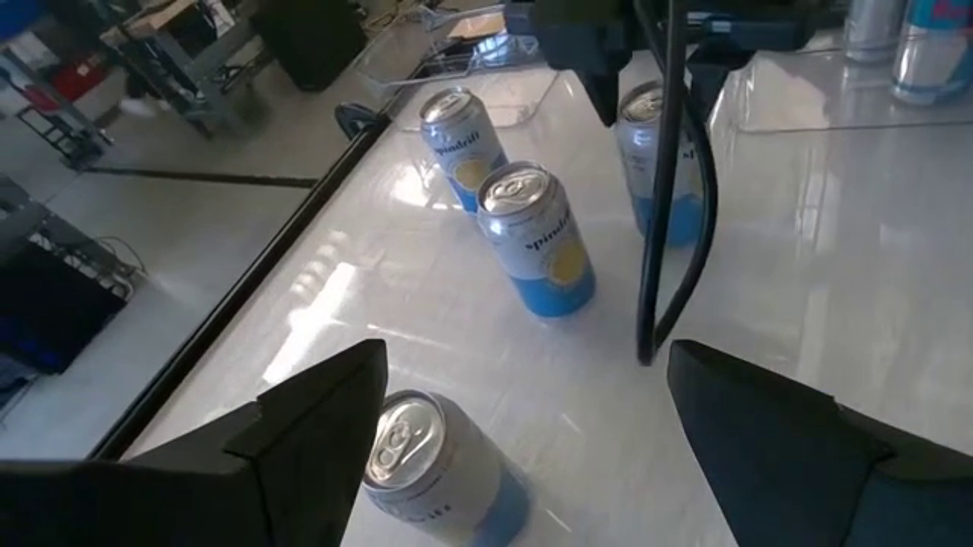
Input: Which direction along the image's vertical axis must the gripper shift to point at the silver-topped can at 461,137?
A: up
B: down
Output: A: up
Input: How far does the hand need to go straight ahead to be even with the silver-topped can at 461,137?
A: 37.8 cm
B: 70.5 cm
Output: A: 37.8 cm
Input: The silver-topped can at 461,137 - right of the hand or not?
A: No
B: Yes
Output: A: No
